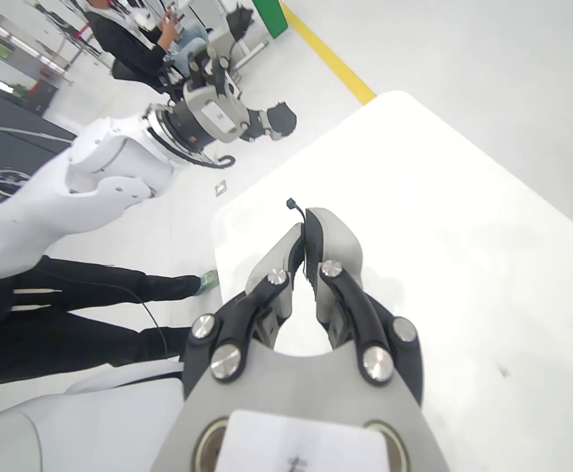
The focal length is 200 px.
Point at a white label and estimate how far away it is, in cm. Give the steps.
Position in the image: (259, 441)
Opposite edges: (223, 441), (384, 441)
Span in pixels = 384 - 223 = 161 px
Physical span: about 3.5 cm
Depth = focal length * physical span / span in pixels = 200 * 3.5 / 161 = 4.3 cm
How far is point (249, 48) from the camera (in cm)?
225.2
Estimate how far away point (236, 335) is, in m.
0.063
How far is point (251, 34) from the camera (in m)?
2.334
